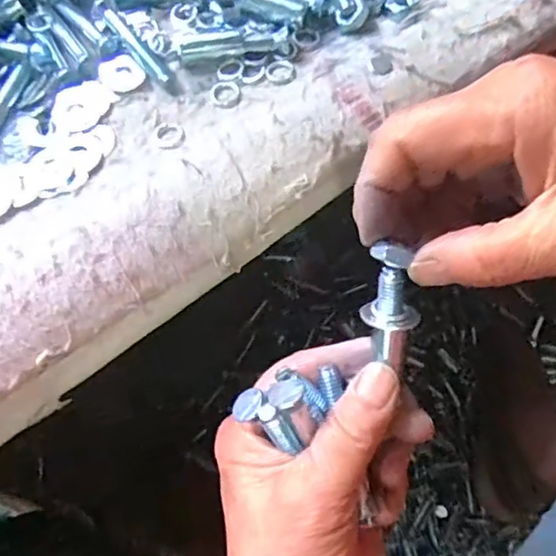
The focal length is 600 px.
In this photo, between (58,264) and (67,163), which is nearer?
(58,264)

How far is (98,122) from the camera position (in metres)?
0.29

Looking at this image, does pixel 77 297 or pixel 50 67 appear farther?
pixel 50 67

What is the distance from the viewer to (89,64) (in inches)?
11.67

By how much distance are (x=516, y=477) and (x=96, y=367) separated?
477 mm

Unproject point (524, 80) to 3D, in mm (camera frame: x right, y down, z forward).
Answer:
(71, -57, 171)

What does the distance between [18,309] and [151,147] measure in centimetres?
9.5

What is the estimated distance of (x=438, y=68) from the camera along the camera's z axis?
11.37 inches

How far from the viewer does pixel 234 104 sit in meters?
0.29

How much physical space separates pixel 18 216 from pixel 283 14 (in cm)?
16.1

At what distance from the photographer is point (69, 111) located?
0.29 meters

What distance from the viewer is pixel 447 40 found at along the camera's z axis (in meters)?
0.29

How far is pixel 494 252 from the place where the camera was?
0.18 metres

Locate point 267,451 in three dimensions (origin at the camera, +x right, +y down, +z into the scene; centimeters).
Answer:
(-0.4, 6.6, 22.5)

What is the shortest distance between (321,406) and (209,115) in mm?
149

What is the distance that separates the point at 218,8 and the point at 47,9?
3.51 inches

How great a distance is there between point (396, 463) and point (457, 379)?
0.47m

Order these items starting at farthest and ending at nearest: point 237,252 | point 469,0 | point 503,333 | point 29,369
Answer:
1. point 503,333
2. point 469,0
3. point 237,252
4. point 29,369

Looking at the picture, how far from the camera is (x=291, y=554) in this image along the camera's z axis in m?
0.20

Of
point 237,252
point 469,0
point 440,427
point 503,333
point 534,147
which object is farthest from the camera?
point 503,333

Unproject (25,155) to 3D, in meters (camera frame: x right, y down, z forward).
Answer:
(-0.118, -0.058, 0.280)

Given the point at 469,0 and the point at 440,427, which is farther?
the point at 440,427

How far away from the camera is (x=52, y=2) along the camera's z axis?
0.31 metres
